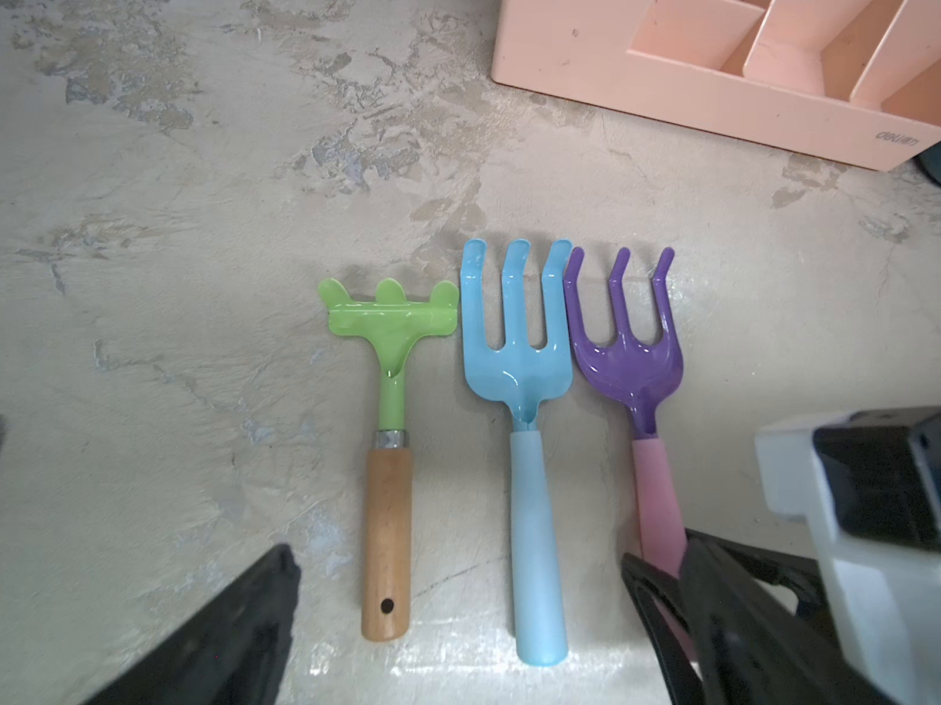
Input: Dragging the pink handle at pixel (661,517) to the left in the image: away from the centre or toward the centre?
Output: toward the centre
Input: Scanning the picture right to left like Arabic text, which would you reach first, the wooden handle at pixel (390,461) or the pink handle at pixel (661,517)?
Output: the pink handle
